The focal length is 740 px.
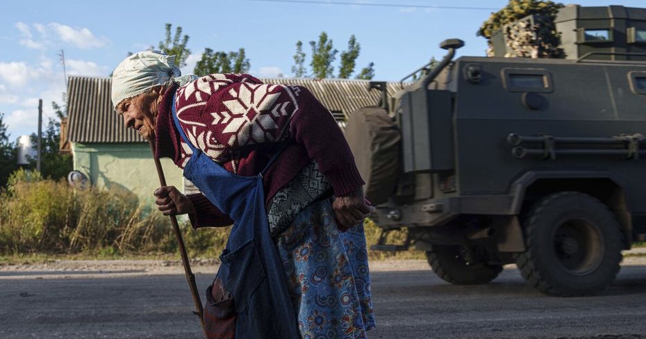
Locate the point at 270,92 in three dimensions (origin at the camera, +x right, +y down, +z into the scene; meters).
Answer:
(-0.18, -0.27, 2.60)

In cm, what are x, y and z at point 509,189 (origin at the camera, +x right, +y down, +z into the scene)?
(197, 21, 794)

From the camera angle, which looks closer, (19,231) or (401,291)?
(401,291)

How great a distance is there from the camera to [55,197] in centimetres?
1659

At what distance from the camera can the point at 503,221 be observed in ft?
26.4

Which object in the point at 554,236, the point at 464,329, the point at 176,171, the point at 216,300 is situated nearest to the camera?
the point at 216,300

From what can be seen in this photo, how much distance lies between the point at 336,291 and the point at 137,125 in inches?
41.6

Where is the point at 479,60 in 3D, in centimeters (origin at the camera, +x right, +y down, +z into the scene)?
(173, -121, 829)

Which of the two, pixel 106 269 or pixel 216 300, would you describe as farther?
pixel 106 269

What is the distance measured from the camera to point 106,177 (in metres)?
24.5

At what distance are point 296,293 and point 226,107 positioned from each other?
0.70 meters

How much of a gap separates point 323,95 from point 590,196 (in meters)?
21.4

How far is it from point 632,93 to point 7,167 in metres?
32.0

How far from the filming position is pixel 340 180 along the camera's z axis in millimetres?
2568

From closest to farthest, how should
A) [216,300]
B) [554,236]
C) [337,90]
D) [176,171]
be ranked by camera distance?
[216,300]
[554,236]
[176,171]
[337,90]

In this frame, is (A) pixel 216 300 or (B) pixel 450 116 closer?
(A) pixel 216 300

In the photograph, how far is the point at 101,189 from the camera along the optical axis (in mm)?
17380

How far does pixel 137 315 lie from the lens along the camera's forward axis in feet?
22.4

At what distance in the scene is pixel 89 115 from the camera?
25.7 meters

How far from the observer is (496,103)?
810 cm

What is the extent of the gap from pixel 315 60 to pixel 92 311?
3172 cm

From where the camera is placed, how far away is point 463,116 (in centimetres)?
793

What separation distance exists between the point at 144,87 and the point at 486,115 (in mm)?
5701
